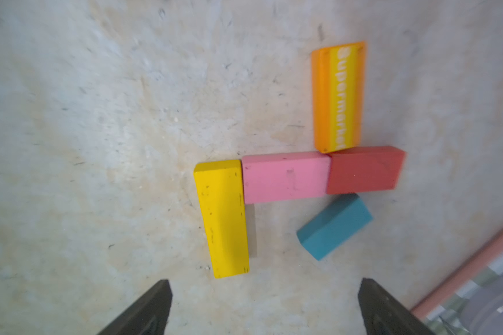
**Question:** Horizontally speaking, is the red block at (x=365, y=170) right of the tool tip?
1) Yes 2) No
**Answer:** 1)

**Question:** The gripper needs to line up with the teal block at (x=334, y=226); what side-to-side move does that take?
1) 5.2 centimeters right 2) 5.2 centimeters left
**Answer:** 1)

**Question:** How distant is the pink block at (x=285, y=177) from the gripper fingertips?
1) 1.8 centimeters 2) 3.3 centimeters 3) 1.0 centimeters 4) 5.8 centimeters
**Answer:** 4)

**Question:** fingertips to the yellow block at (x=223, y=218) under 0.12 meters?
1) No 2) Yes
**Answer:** 2)

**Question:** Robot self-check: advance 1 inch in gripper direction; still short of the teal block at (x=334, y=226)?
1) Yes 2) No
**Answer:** 1)

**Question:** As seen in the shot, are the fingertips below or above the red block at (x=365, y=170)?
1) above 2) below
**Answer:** 2)

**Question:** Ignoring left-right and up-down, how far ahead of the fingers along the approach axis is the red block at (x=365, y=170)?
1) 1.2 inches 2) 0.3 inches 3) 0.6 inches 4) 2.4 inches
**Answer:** 4)

